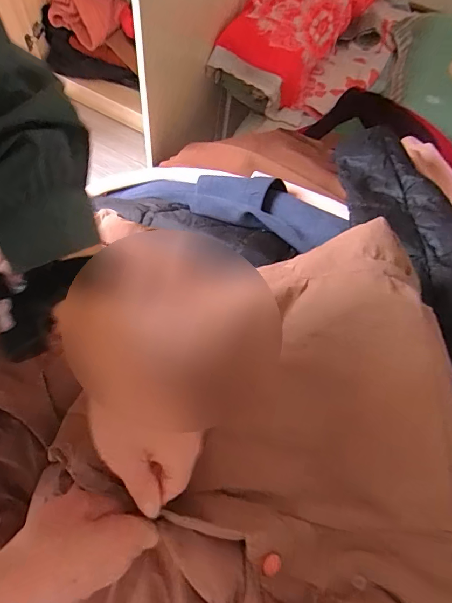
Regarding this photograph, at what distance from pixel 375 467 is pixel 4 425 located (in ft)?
1.206

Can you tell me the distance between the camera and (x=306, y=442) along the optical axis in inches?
15.14

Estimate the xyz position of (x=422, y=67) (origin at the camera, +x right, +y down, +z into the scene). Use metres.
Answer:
(0.446, -0.547, 1.012)

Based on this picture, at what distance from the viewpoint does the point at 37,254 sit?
0.329m

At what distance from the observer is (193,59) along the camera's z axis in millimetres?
1001

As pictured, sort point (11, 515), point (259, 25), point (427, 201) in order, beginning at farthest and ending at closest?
point (259, 25) > point (427, 201) > point (11, 515)

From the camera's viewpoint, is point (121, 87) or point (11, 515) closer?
point (11, 515)

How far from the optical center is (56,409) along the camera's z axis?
0.457m

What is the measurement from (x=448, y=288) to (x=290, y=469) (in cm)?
30.5

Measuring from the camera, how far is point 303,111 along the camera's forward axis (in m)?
1.030

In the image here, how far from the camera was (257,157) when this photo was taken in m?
0.784

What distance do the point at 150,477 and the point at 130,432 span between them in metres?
0.035

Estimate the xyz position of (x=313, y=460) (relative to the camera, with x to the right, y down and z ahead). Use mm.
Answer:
(71, 132, 383)

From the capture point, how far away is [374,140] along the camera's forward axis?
736 millimetres

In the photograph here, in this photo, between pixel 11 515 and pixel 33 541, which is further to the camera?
pixel 11 515

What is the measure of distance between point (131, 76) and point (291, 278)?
1.228 meters

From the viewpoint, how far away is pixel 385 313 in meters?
0.398

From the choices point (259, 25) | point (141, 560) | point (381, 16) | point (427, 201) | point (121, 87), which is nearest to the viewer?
point (141, 560)

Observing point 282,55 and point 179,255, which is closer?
point 179,255

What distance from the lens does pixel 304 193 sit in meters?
0.709

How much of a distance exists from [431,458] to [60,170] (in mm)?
368

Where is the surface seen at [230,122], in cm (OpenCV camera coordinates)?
(0.6, -47.1, 110.0)

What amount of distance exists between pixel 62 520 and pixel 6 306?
163mm
